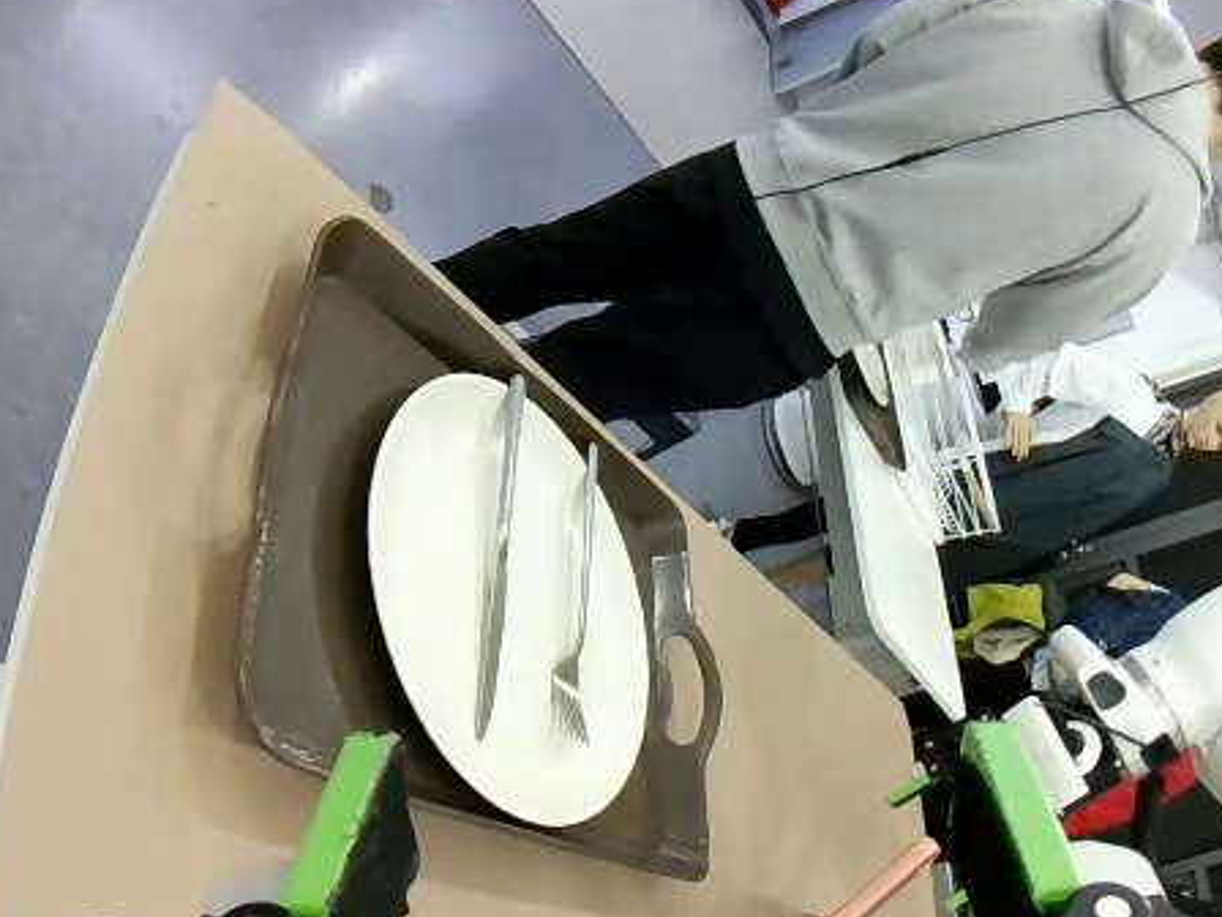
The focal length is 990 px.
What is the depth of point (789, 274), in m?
1.26
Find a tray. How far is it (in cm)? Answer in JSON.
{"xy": [377, 326], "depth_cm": 52.4}
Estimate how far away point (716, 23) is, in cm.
482.2
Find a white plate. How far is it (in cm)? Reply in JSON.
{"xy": [432, 492], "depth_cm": 50.1}
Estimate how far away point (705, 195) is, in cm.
129.3
